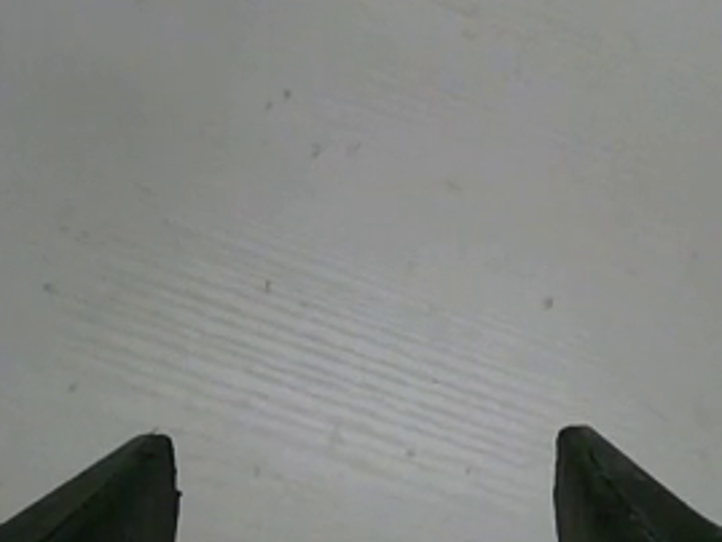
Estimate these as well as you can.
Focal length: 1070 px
Q1. Estimate how far from the lens point (173, 293) is. Roughly is fine.
A1. 0.30 m

Q2. Judging by depth only, is point (57, 307) nearer to the viewer than point (441, 57)?
A2. yes

Q3. Pick the farther one: point (707, 532) or point (87, 409).
A3. point (87, 409)

Q4. How far off is point (315, 486) from whoever took this picture? Roughly is fine.
A4. 0.30 m

Q5. I need to know: is point (377, 486) over 0.2 m from the camera?
A5. yes

